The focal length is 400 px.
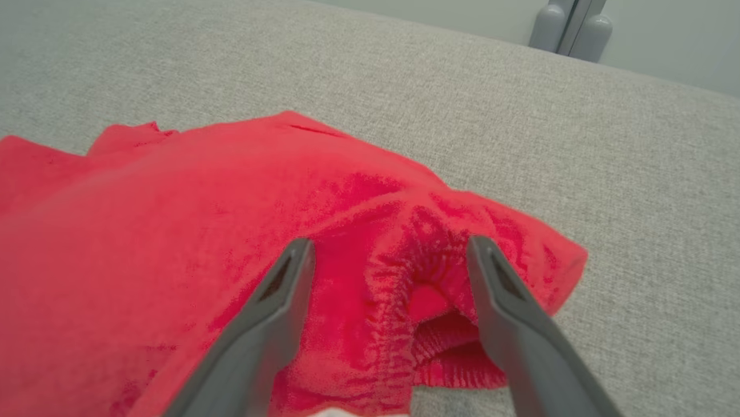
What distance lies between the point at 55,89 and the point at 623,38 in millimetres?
667

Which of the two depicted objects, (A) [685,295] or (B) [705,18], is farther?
(B) [705,18]

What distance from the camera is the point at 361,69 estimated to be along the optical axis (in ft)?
0.888

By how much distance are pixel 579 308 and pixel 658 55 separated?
0.572 m

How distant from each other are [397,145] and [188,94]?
0.461 ft

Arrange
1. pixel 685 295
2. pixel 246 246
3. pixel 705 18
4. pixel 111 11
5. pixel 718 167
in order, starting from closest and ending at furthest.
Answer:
pixel 246 246 → pixel 685 295 → pixel 718 167 → pixel 111 11 → pixel 705 18

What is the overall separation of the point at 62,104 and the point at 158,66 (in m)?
0.064

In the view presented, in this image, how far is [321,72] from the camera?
267mm

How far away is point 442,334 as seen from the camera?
0.135 metres

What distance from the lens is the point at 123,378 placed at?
0.115 m

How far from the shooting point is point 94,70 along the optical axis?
275mm

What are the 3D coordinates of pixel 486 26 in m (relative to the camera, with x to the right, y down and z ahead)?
(0.187, -0.289, 0.632)

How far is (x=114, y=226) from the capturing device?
0.124 m

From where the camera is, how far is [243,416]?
65 millimetres

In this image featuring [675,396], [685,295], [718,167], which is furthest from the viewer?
[718,167]

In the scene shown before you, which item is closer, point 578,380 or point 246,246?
point 578,380

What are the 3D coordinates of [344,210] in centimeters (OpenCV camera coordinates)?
(-0.7, 0.1, 11.7)

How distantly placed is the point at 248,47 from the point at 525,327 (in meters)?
0.279

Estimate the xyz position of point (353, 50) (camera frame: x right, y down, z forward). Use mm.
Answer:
(-12, -113, 287)

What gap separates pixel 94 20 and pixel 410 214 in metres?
0.353

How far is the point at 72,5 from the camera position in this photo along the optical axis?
1.125 feet

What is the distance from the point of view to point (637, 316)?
0.532 feet

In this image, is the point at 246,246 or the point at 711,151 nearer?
the point at 246,246
